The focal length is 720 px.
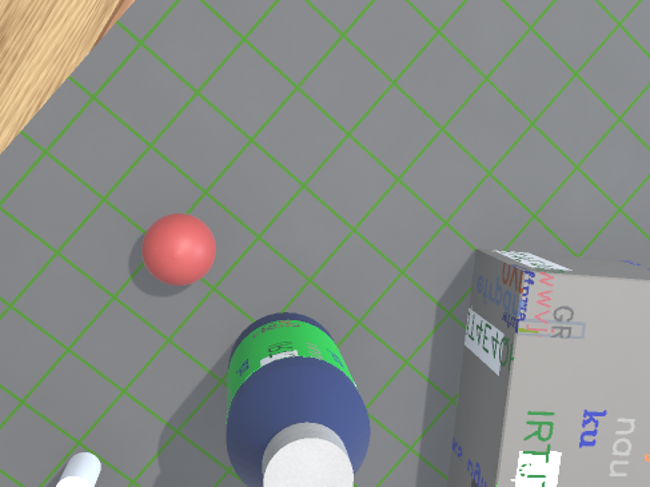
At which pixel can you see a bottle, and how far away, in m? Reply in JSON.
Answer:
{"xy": [292, 412], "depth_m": 0.255}

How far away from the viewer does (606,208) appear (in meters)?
0.365

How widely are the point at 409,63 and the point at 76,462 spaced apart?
24.5cm

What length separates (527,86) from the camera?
0.351 meters

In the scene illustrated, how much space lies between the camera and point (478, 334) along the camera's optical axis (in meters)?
0.347

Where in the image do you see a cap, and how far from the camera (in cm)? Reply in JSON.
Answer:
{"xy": [78, 480], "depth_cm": 32.7}

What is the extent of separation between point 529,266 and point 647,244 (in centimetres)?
9.7

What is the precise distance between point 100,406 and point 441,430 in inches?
6.71

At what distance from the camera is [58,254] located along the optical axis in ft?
1.100

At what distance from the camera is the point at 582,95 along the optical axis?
1.164ft

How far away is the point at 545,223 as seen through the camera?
362mm

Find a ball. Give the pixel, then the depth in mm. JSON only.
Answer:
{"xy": [178, 250], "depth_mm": 309}

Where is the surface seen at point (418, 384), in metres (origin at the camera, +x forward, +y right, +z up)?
(0.367, 0.048, -0.072)

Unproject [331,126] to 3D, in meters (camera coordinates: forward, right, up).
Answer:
(0.342, 0.003, 0.056)

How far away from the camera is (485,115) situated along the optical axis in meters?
0.350

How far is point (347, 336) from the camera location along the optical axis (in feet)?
1.176

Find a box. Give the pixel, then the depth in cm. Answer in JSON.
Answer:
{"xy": [614, 406], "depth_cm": 31.4}
